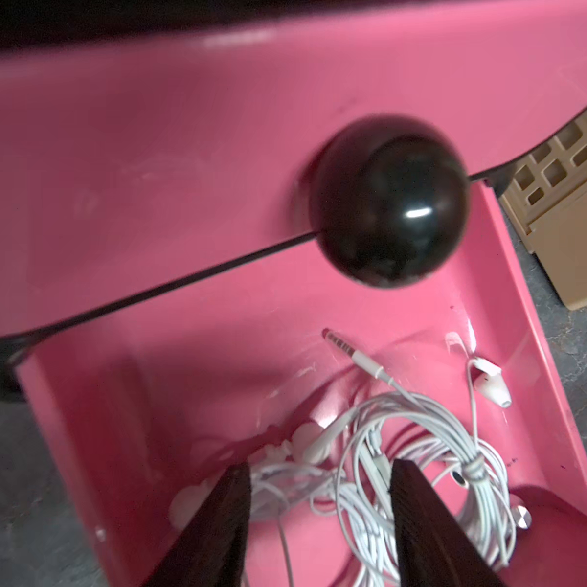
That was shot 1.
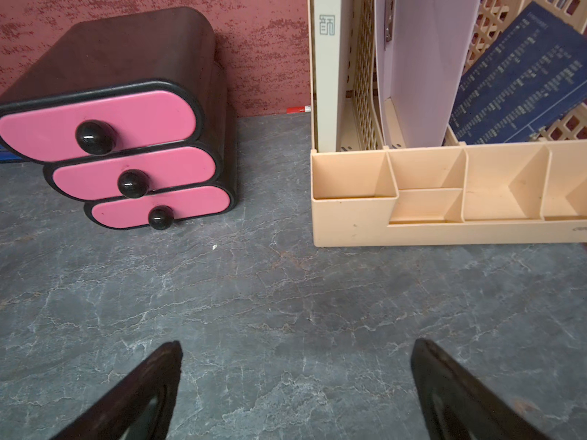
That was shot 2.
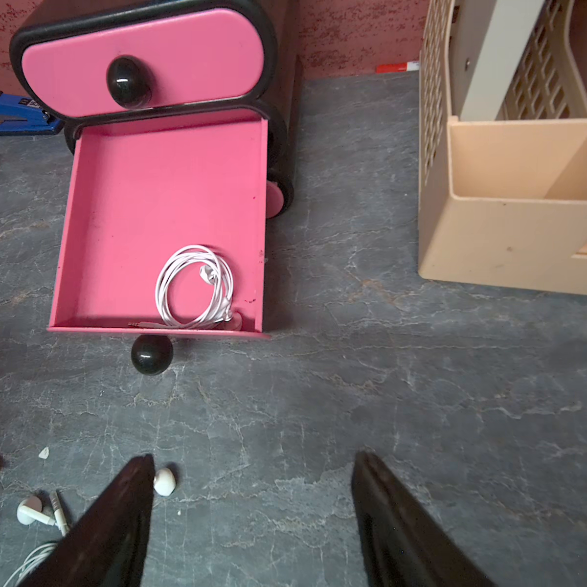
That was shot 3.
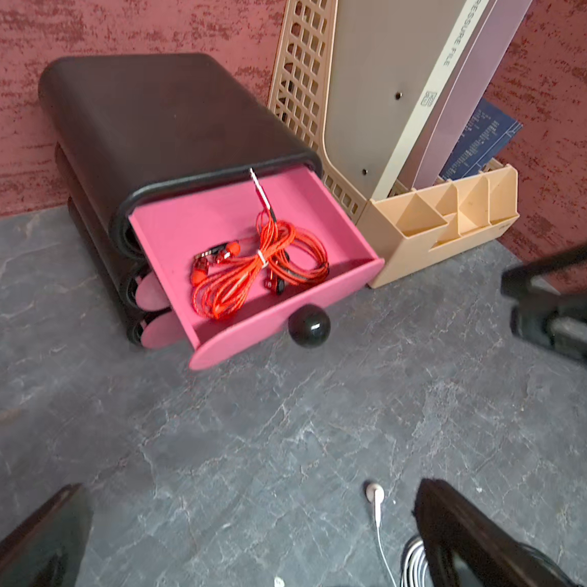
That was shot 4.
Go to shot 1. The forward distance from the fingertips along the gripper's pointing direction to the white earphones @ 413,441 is 1.6 inches.
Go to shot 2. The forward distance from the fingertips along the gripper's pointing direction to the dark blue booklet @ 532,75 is 9.0 inches.
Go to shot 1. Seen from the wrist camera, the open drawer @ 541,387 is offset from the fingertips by 3.9 inches right.
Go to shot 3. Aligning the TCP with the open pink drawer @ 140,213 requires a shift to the left.
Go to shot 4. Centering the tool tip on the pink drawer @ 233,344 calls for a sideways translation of 0.5 inches left.
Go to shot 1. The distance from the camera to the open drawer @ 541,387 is 5.9 inches.
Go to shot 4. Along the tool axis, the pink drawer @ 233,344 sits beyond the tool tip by 5.1 inches.
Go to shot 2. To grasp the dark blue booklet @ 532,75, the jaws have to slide right.
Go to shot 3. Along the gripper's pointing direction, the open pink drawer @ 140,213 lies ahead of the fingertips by 8.9 inches.
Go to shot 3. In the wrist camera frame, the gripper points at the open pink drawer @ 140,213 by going up.
